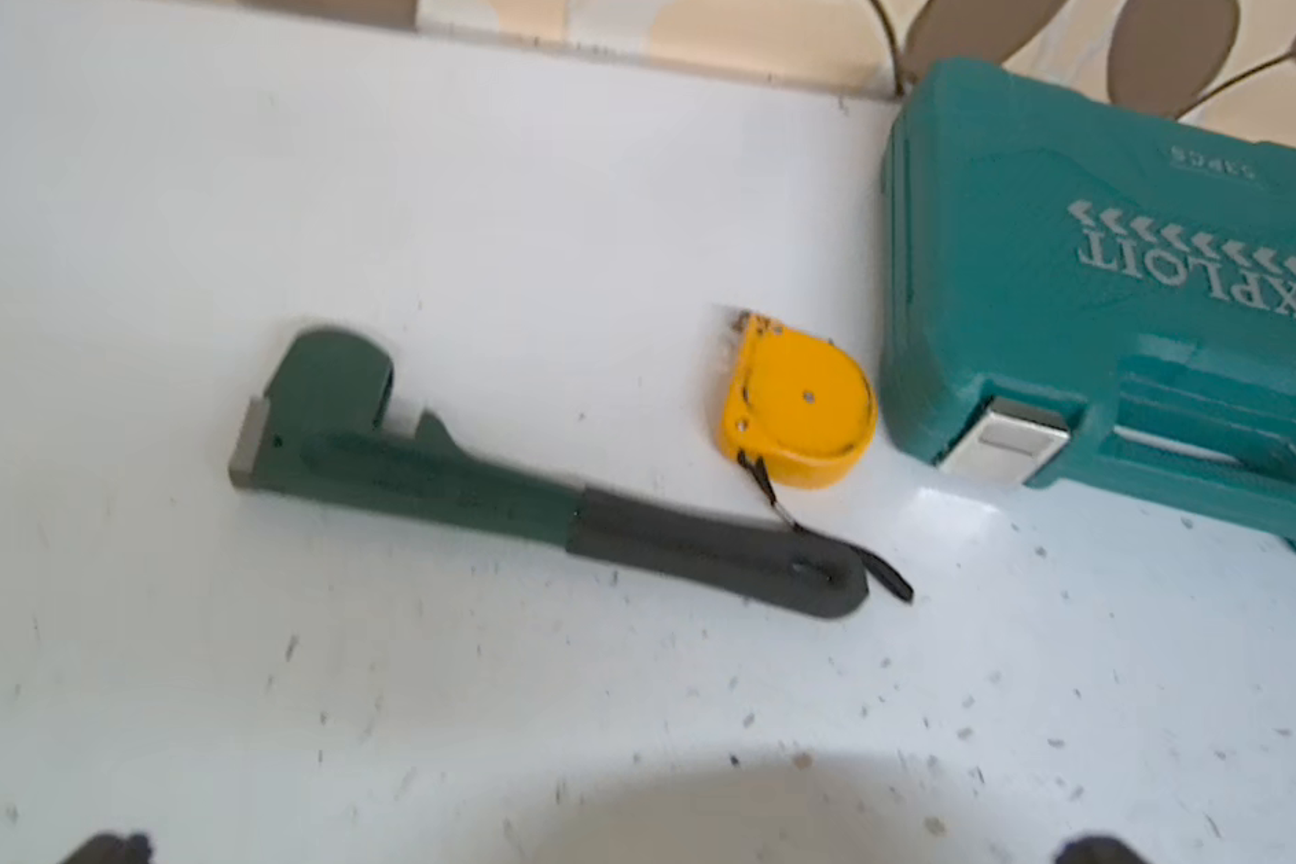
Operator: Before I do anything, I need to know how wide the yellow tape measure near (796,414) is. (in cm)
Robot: 5.8 centimetres
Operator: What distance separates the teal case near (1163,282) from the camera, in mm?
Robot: 372 millimetres
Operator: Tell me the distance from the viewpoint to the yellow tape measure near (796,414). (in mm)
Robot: 350 millimetres
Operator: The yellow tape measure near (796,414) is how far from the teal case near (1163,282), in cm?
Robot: 16.2 centimetres
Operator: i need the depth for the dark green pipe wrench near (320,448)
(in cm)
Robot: 31.6 centimetres
